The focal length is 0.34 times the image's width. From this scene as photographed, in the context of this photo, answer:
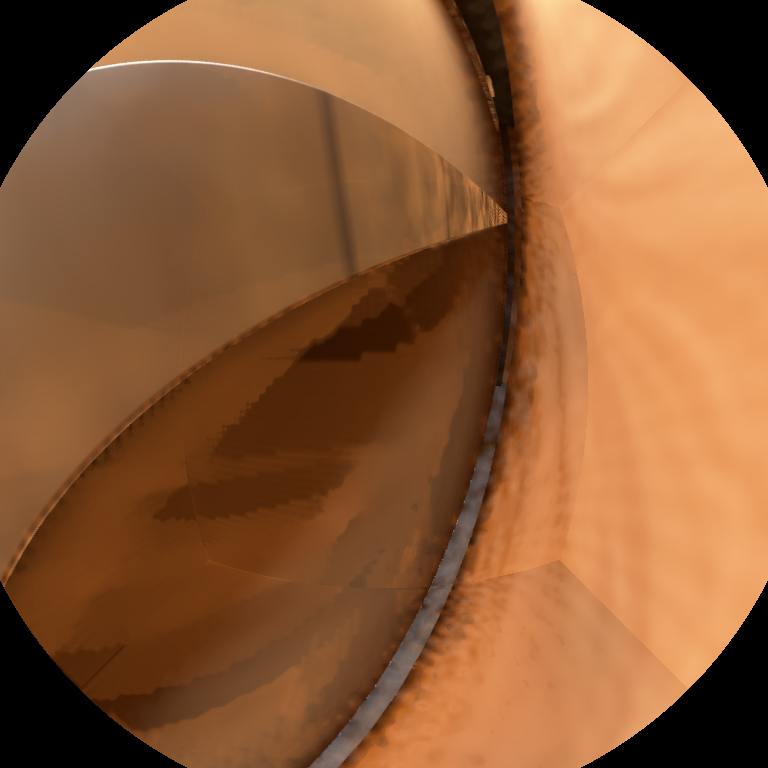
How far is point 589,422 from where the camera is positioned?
15.3 cm

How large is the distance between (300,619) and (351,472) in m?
0.100

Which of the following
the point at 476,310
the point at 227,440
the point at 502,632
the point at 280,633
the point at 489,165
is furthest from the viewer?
the point at 489,165

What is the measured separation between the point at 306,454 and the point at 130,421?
7.3 cm

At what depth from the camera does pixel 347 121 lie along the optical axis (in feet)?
0.152

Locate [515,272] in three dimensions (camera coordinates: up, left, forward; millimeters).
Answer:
(1141, -1346, 2261)

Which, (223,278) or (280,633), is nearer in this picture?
(223,278)

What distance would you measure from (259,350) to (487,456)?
2.467 m

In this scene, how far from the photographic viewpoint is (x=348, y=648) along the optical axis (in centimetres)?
18.8

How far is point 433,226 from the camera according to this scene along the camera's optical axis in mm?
118

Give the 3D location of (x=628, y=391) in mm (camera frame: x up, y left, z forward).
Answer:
(-4, -134, 98)

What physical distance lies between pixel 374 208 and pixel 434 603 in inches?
76.62

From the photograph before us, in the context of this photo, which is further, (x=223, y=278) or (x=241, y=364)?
(x=241, y=364)

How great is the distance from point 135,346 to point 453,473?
618mm

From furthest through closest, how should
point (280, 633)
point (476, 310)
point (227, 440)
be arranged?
point (476, 310) → point (280, 633) → point (227, 440)

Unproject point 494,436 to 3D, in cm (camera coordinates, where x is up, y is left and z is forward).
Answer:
(-52.4, -110.2, 240.0)

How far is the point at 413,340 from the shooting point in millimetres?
175

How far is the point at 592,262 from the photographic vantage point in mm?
164

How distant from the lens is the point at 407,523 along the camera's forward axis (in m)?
0.267

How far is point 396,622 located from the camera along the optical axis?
0.462 m

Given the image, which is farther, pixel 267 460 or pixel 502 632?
pixel 502 632

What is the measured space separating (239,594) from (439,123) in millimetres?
352

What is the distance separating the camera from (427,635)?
107.7 centimetres
